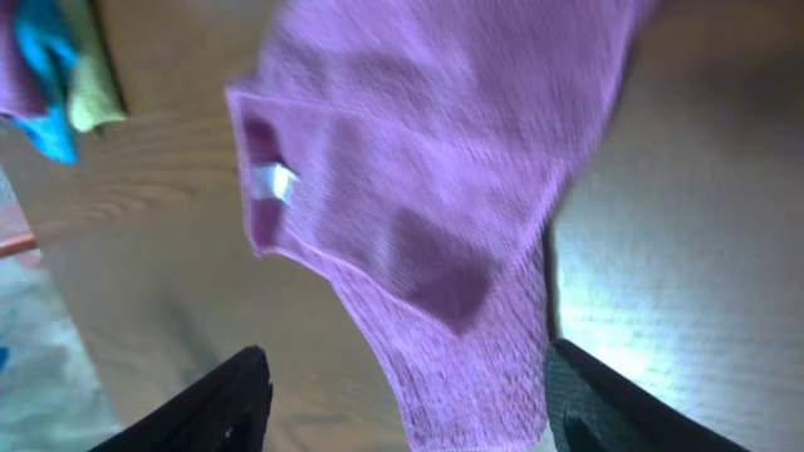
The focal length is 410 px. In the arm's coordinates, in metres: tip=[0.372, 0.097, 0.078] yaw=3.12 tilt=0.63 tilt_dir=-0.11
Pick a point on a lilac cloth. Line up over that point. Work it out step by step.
Lilac cloth: pixel (425, 102)
Spot straight below the gripper: (530, 246)
Offset right in the picture ≈ -0.046 m
Offset up in the picture ≈ 0.053 m
Picture right, in the arm's axes = (cos(yaw), sin(yaw)) = (cos(3.12), sin(3.12)) = (-1.000, 0.022)
Picture up, in the arm's axes = (-sin(yaw), cos(yaw)) = (-0.022, -1.000)
Move = offset right × picture right + offset up × picture up = -0.046 × (-1.000, 0.022) + 0.053 × (-0.022, -1.000) = (0.045, -0.054) m
Goal = tip + move = (0.372, 0.097) + (0.045, -0.054) = (0.417, 0.043) m
Length of the move = √(0.045² + (-0.054)²) = 0.070 m
Lined up before moving (within 0.02 m)? 0.070 ≥ 0.02, so no
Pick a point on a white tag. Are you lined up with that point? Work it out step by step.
White tag: pixel (274, 180)
Spot straight below the gripper: (530, 246)
Offset right in the picture ≈ -0.143 m
Offset up in the picture ≈ 0.006 m
Picture right, in the arm's axes = (cos(yaw), sin(yaw)) = (cos(3.12), sin(3.12)) = (-1.000, 0.022)
Picture up, in the arm's axes = (-sin(yaw), cos(yaw)) = (-0.022, -1.000)
Move = offset right × picture right + offset up × picture up = -0.143 × (-1.000, 0.022) + 0.006 × (-0.022, -1.000) = (0.143, -0.009) m
Goal = tip + move = (0.372, 0.097) + (0.143, -0.009) = (0.515, 0.088) m
Length of the move = √(0.143² + (-0.009)²) = 0.143 m
Lined up (within 0.02 m)? 0.143 ≥ 0.02, so no
